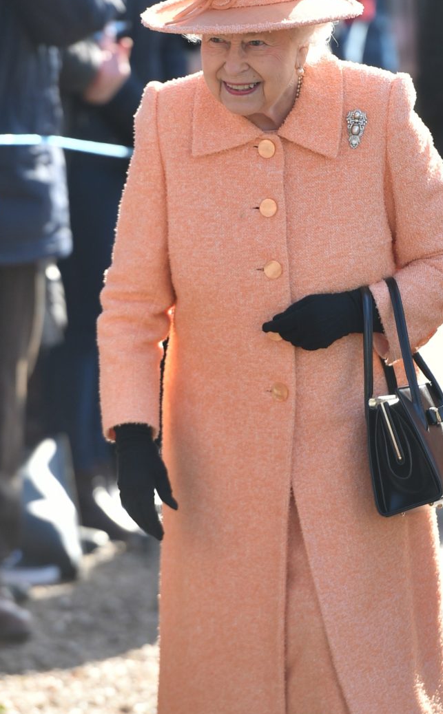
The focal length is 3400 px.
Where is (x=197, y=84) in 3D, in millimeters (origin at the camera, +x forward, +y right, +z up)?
(6624, -47, 531)

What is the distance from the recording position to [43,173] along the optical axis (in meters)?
9.86

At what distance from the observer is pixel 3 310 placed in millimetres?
9988

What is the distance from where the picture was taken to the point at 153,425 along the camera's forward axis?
6575 mm

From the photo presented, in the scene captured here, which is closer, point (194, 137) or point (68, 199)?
point (194, 137)

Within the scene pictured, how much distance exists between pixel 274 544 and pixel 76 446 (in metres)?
5.79

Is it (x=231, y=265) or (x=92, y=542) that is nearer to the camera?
(x=231, y=265)

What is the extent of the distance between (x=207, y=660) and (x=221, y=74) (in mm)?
1186

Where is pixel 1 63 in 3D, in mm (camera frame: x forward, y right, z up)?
(9726, -627, 839)

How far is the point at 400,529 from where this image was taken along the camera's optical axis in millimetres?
6558

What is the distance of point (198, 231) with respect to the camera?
645cm

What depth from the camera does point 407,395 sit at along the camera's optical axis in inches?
249

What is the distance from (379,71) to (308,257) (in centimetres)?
43

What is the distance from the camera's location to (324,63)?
654cm

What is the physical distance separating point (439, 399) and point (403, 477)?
33cm

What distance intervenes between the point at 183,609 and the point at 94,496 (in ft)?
18.2

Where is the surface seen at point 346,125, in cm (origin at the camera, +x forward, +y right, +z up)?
(638, 24, 44)

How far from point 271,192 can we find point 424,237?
0.30 metres

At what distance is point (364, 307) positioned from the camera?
6.27 m

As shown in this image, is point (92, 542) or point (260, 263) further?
point (92, 542)

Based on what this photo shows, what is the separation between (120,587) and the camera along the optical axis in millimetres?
11220
